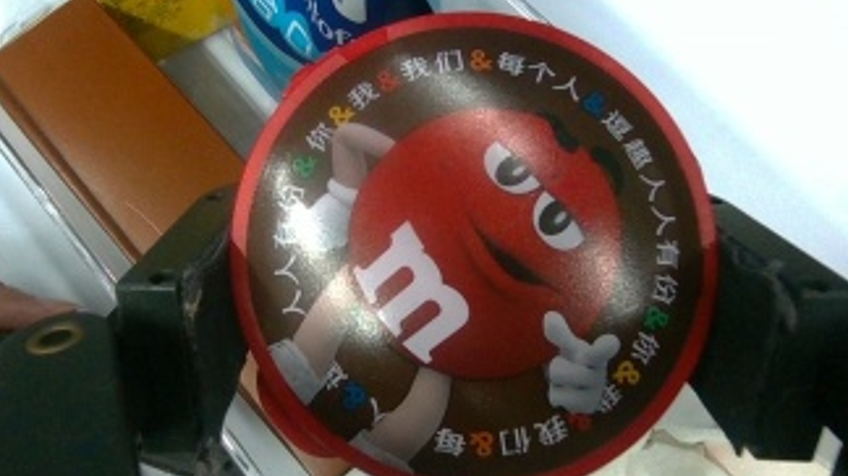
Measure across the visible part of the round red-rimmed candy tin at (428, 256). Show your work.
Real size ≈ 6.7 cm
Edge pixels: (234, 256), (713, 256)
Size in the image = 713 - 234 = 479 px
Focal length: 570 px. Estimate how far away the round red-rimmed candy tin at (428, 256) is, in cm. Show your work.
Depth = focal length * real size / size in the image = 570 * 6.7 / 479 = 8.0 cm
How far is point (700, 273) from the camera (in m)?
0.079
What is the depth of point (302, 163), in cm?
8.1
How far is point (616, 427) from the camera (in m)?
0.077
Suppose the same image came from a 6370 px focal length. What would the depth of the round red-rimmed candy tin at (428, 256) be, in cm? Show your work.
Depth = focal length * real size / size in the image = 6370 * 6.7 / 479 = 89.1 cm
